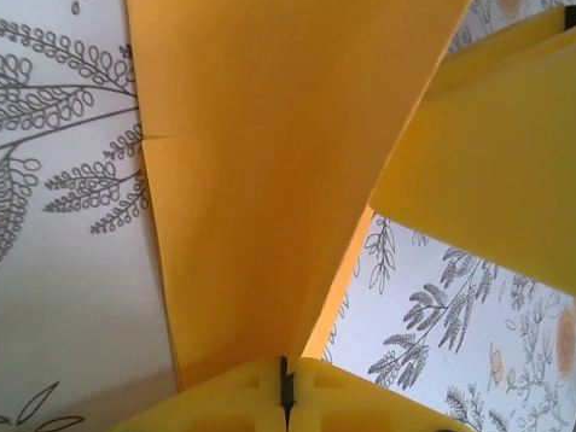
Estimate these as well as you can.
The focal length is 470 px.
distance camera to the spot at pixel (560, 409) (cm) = 26.4
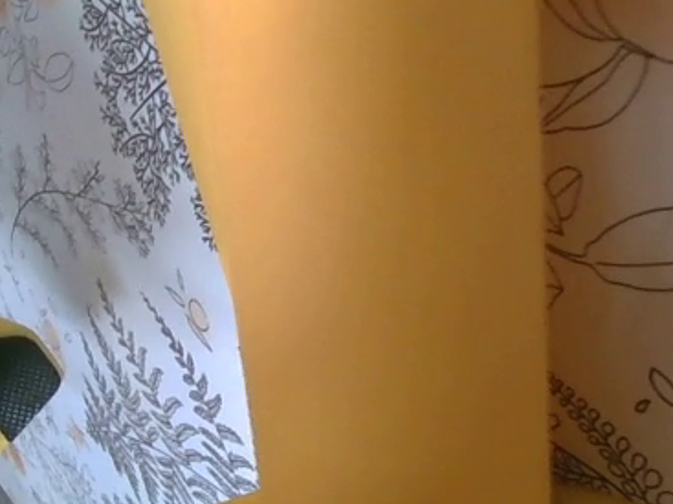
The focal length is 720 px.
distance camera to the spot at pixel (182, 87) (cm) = 11.8
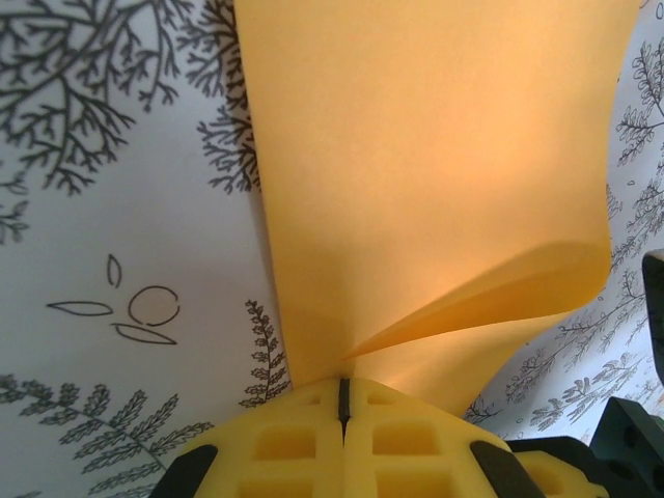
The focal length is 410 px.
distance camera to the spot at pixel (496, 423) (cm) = 15.3
